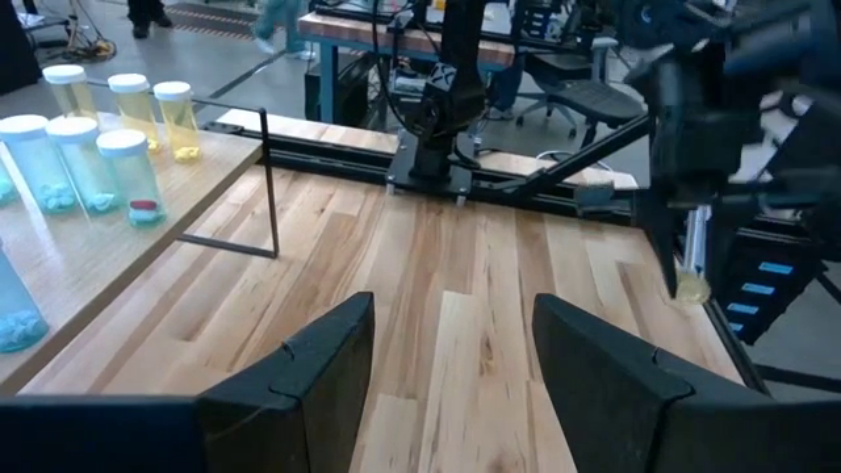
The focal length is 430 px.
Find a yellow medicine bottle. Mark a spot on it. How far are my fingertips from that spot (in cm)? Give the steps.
Where the fingertips would meet: at (462, 314), depth ≈ 11.0 cm
Yellow medicine bottle: at (126, 84), depth ≈ 33.3 cm
Ahead = object depth - fingertip depth = 33.3 - 11.0 = 22.3 cm
Right of the fingertips ≈ -24.4 cm
Down from the fingertips ≈ -14.2 cm
Distance = √(ahead² + right² + down²) = √(22.3² + (-24.4)² + (-14.2)²) = 36.0 cm
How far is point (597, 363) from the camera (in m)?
0.076
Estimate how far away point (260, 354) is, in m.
0.388
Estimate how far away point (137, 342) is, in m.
0.383
